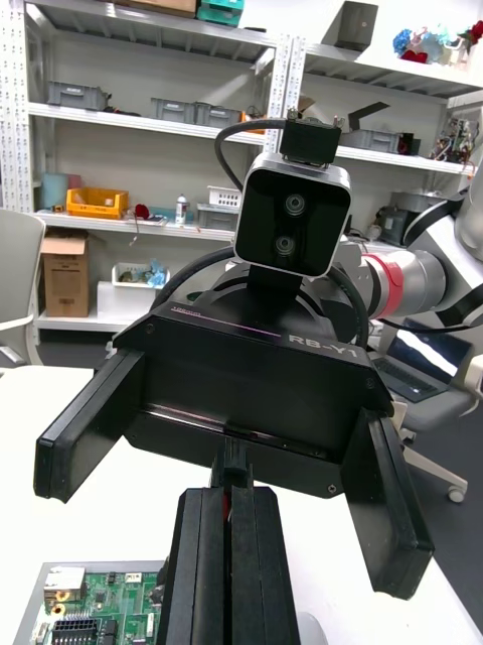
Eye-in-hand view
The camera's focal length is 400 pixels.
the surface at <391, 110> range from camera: 273.0 cm
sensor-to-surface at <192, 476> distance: 62.3 cm
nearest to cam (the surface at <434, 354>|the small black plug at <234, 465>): the small black plug at <234, 465>
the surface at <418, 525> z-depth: 11.0 cm
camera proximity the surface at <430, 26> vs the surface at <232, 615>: the surface at <232, 615>
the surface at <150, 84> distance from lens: 247.5 cm
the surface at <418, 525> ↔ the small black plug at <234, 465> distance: 5.4 cm
